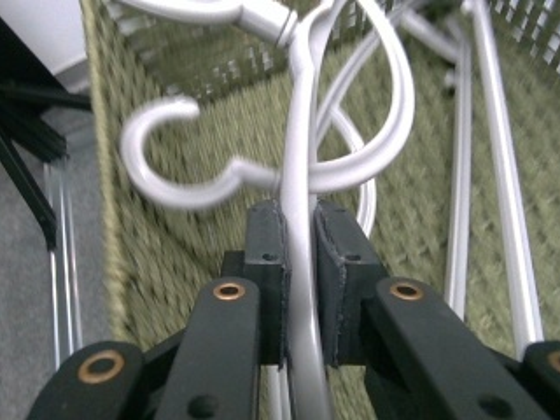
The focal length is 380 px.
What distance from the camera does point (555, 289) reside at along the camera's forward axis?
0.668ft

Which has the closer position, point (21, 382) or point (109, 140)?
point (109, 140)

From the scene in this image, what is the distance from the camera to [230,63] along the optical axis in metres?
0.289

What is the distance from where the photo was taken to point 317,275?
8.9 centimetres

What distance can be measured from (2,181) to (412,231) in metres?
1.429

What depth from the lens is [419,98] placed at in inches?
10.55

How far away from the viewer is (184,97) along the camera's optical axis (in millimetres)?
298

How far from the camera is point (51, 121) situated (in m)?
1.220

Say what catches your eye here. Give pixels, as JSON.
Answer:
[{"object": "pale grey hanger", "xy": [298, 158]}]

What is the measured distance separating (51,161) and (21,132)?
14.8 cm

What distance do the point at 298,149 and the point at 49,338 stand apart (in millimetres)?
1093

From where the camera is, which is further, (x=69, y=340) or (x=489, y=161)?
(x=69, y=340)

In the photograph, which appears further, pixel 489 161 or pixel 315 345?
pixel 489 161

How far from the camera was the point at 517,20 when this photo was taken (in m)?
0.262

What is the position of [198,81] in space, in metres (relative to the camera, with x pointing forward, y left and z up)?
(0.293, 0.064, 0.101)

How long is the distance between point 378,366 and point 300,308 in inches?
0.80

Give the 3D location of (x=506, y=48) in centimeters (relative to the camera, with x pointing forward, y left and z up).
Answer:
(26.9, -15.5, 11.2)

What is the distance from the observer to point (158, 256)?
0.547 ft
